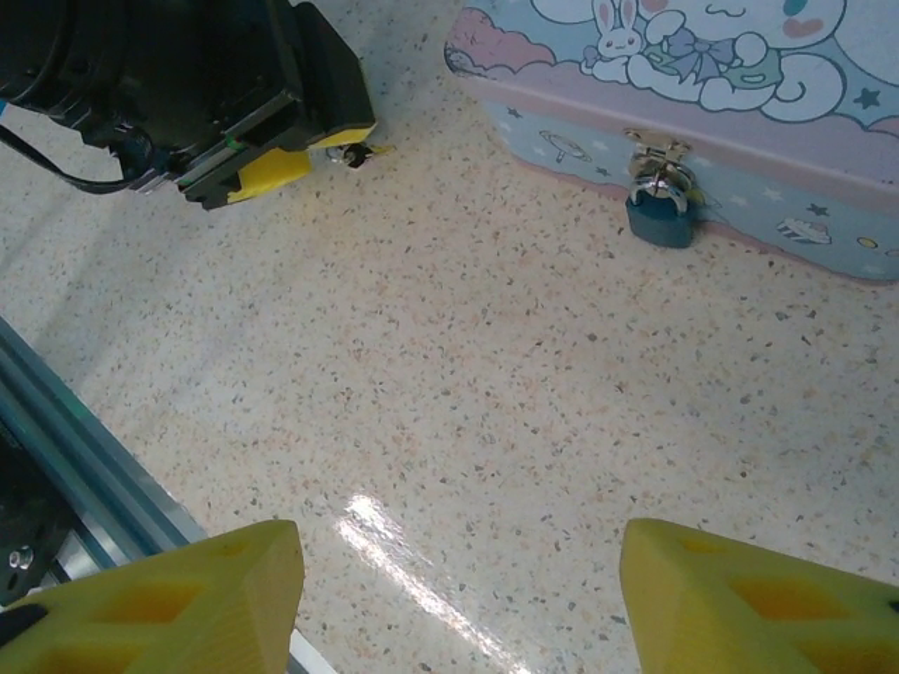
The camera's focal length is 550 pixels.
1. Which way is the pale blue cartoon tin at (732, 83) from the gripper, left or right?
Right
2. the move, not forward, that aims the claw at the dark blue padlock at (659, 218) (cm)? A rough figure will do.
8 cm right; 2 cm up
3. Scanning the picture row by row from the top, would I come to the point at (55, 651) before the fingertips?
No
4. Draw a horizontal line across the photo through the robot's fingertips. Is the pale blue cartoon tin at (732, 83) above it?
Yes
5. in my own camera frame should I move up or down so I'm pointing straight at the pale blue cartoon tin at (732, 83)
Up
